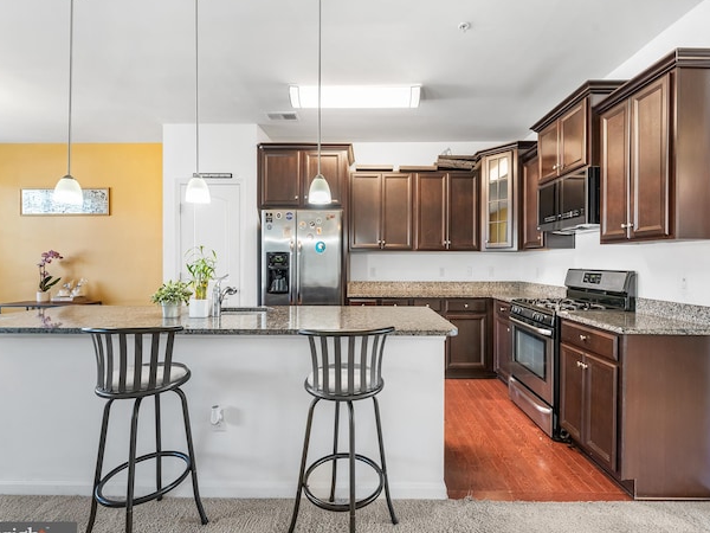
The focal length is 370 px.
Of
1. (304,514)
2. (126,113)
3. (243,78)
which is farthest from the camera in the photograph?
(126,113)

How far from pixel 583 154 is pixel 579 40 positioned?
0.77 metres

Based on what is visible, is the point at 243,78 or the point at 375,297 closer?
the point at 243,78

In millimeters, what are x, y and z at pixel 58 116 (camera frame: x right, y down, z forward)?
(-3116, -1574, 4019)

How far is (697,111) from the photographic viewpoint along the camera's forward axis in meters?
1.97

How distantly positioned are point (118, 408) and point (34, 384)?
0.50 meters

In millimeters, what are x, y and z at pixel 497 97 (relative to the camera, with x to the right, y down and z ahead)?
(1323, -1561, 3445)

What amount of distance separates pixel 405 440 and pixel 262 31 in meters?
2.72

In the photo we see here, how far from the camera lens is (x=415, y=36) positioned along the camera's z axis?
100 inches

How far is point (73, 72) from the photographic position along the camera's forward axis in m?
3.11

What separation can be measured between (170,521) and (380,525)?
3.44 ft

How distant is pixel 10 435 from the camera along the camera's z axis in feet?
7.06

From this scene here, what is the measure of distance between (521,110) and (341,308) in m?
2.75

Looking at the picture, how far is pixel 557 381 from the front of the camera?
2.68 meters

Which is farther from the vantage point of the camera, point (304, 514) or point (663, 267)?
point (663, 267)

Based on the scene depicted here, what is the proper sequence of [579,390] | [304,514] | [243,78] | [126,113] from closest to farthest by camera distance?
1. [304,514]
2. [579,390]
3. [243,78]
4. [126,113]

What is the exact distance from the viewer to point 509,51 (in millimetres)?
2695

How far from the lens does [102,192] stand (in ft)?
15.8

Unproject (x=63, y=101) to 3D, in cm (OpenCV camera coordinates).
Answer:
(-279, -158, 366)

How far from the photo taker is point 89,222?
4.88 m

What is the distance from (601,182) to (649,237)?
0.56m

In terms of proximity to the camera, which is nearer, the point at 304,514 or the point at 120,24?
the point at 304,514

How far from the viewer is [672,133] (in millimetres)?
1974
